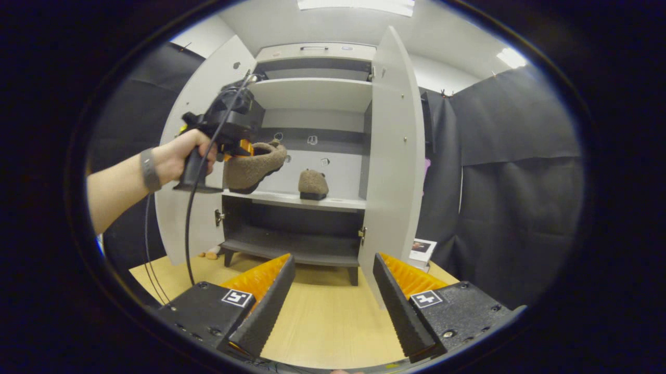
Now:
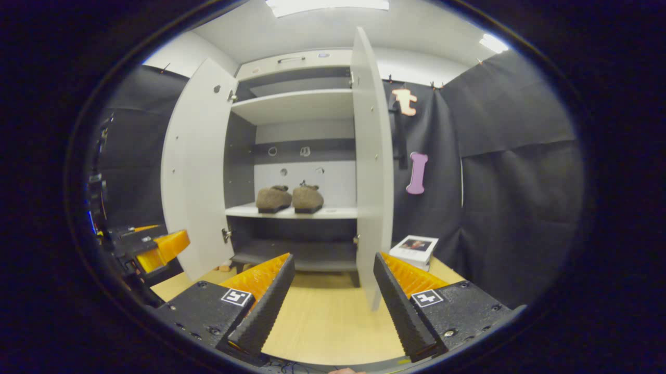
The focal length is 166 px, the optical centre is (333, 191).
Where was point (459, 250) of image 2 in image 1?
[451, 257]
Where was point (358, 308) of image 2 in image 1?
[356, 308]
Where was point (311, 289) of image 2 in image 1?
[307, 285]
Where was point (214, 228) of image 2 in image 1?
[207, 209]
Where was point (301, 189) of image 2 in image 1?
[310, 172]
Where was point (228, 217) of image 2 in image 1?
[224, 197]
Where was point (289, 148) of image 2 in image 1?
[295, 135]
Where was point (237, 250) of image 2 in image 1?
[228, 236]
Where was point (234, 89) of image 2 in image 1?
[252, 69]
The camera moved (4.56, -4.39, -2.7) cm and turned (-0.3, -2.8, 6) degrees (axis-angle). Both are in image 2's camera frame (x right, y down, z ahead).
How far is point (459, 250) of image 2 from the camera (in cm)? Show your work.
In image 1: (451, 257)
Lens distortion: too large to triangulate
Depth by eye ≈ 88.7 cm
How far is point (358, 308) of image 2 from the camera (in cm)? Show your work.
In image 1: (356, 308)
Lens distortion: too large to triangulate
Depth by eye ≈ 36.6 cm
